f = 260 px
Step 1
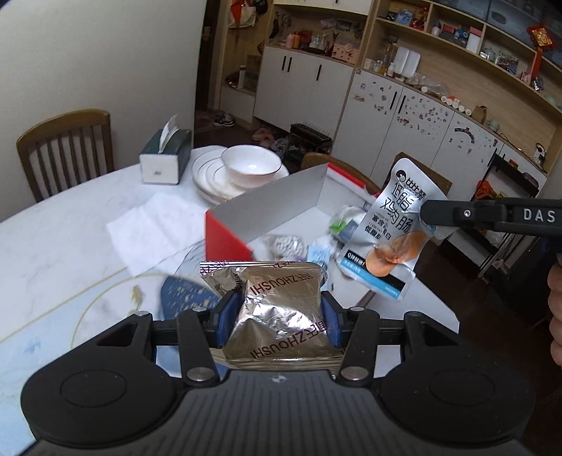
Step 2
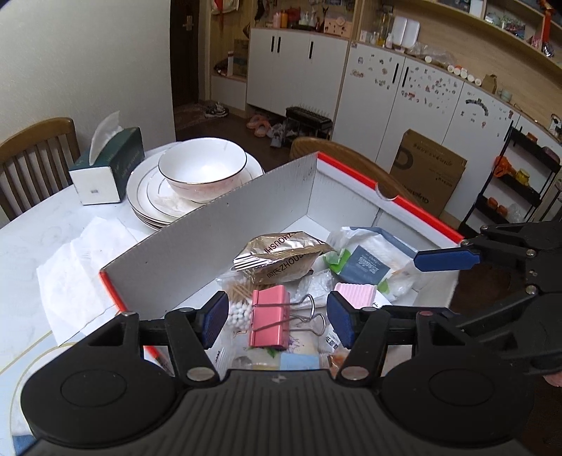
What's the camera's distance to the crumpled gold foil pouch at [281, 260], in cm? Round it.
23 cm
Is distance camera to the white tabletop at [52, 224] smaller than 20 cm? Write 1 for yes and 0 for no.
0
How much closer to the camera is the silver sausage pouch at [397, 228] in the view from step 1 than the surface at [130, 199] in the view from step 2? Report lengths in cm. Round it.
11 cm
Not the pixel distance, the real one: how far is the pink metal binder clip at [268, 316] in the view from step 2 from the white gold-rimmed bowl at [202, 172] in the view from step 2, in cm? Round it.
23 cm
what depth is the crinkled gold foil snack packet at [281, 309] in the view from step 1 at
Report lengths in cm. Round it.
13 cm
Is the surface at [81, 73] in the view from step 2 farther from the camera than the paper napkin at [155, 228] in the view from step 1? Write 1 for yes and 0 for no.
1
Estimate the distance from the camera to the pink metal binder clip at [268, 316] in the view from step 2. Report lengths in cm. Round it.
21 cm
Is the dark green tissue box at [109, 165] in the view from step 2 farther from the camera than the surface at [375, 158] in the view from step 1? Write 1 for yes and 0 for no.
0
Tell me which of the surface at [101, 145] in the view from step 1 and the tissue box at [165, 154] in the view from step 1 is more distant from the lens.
The surface at [101, 145] in the view from step 1
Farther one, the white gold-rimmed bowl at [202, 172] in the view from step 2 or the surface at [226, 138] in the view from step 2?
The surface at [226, 138] in the view from step 2
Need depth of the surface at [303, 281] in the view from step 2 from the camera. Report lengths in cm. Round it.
27 cm
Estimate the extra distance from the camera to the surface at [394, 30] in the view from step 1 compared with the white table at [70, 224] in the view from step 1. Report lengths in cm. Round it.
109 cm
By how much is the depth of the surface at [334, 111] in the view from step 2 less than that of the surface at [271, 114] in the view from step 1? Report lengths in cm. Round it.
63 cm
